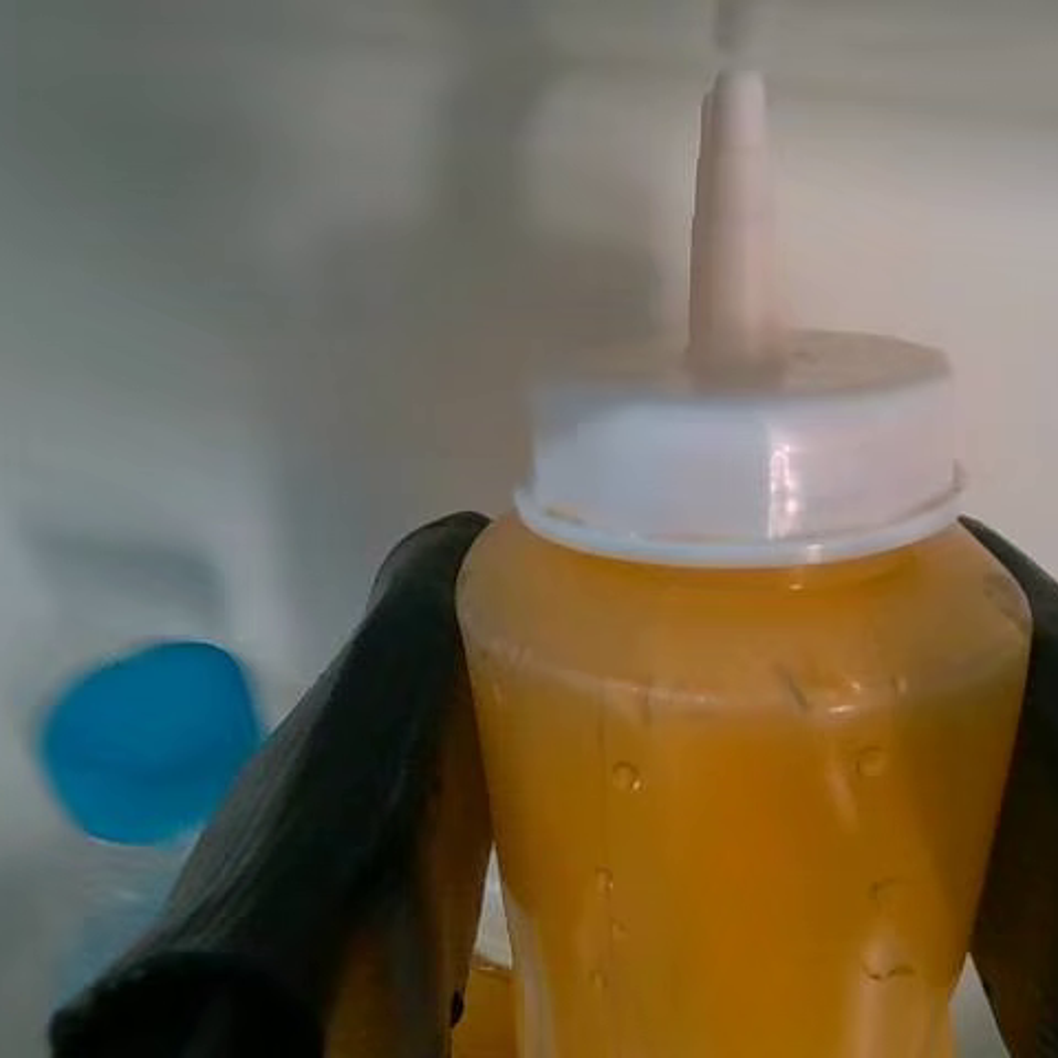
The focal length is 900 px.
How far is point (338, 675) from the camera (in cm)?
6.5
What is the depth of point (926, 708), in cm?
6.0
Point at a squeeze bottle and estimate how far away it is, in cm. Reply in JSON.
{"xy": [748, 651], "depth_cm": 5.9}
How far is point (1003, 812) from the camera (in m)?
0.07
